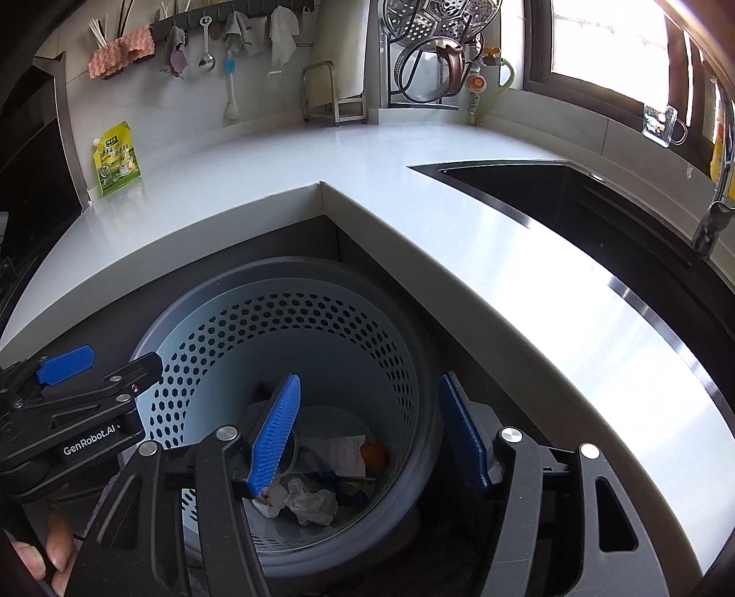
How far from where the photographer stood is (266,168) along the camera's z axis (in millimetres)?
298

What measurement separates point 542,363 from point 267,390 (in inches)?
13.78

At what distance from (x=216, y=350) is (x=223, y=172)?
0.24m

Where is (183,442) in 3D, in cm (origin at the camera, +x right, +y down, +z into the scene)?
(-19.4, 13.5, 22.5)

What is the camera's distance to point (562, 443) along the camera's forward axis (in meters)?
0.10

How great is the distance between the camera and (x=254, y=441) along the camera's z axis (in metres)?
0.07

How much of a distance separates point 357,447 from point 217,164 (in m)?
0.47

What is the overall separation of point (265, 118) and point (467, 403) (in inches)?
32.75

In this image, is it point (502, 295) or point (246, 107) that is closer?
point (502, 295)

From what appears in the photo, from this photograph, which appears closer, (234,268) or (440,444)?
(440,444)

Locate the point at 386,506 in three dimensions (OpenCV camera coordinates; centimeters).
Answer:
(0.9, 9.8, 12.0)

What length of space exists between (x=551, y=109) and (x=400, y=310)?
66.0cm

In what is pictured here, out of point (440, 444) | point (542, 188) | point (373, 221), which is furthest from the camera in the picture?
point (542, 188)

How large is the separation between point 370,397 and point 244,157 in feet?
1.32

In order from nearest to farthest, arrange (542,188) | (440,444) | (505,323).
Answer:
(505,323) → (440,444) → (542,188)

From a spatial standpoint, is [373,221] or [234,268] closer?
[373,221]

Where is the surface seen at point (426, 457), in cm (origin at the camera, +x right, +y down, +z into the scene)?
(3.2, 7.9, 14.0)

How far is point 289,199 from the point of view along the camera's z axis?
0.24 metres

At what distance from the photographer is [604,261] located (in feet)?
1.29

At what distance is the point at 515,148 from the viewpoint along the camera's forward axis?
42.1 centimetres

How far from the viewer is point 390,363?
0.26 metres

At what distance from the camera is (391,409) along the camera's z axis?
0.919 feet

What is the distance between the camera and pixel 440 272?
0.482 ft
